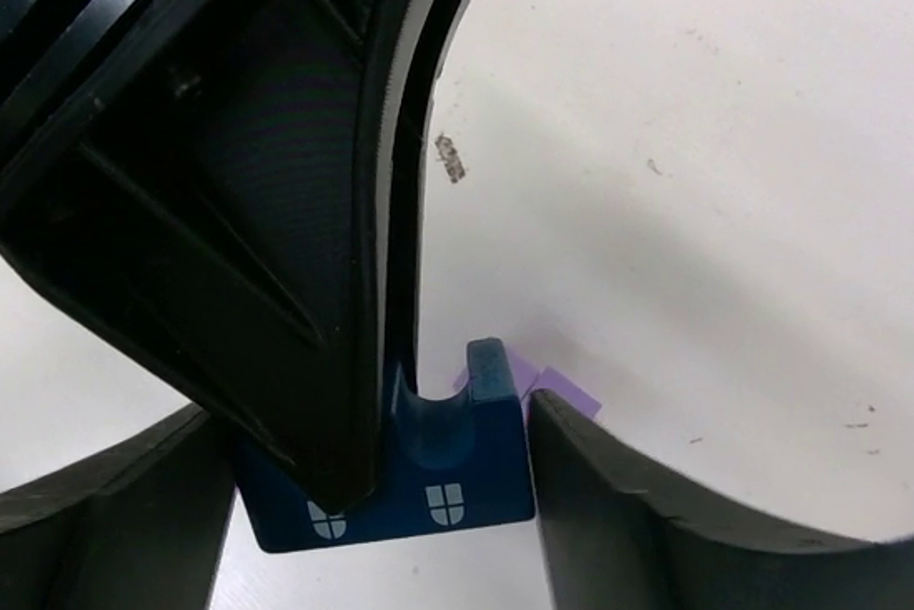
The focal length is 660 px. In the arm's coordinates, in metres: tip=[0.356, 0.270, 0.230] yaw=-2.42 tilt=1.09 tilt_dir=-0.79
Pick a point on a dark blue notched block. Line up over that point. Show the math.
Dark blue notched block: at (455, 464)
Going straight down, the gripper lands at: (383, 400)
Error right in the image ≈ 0.017 m
Error up in the image ≈ -0.014 m
Image right, in the arm's axes = (cos(yaw), sin(yaw)) = (cos(-2.42), sin(-2.42)) = (-0.751, -0.661)
Image up, in the arm's axes = (-sin(yaw), cos(yaw)) = (0.661, -0.751)
Move = error right × image right + error up × image up = 0.017 × (-0.751, -0.661) + (-0.014) × (0.661, -0.751) = (-0.022, -0.001) m
Target = tip + move = (0.356, 0.270) + (-0.022, -0.001) = (0.334, 0.269) m
Distance to move = √((-0.022)² + (-0.001)²) = 0.022 m
Lined up before moving (within 0.02 m)? 0.022 ≥ 0.02, so no
